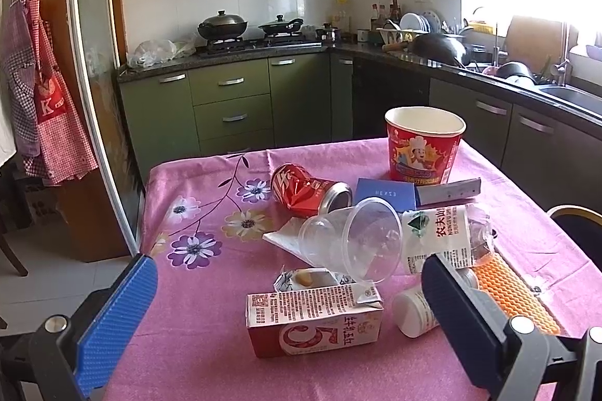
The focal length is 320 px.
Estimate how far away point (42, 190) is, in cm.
156.9
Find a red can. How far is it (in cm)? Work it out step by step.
Location: (310, 190)
Endpoints: (300, 218), (316, 177)
Size in pixels = sqrt((316 - 300)^2 + (218 - 177)^2) = 44 px
True size ≈ 5.7 cm
Distance = focal length * true size / size in pixels = 320 * 5.7 / 44 = 41.5 cm
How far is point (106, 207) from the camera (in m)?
1.233
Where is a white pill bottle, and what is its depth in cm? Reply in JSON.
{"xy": [413, 306], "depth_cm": 25.0}
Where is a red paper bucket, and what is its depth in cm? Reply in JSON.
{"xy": [424, 144], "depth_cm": 43.1}
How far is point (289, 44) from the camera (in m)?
1.897
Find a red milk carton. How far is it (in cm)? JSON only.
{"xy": [315, 322], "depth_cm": 23.2}
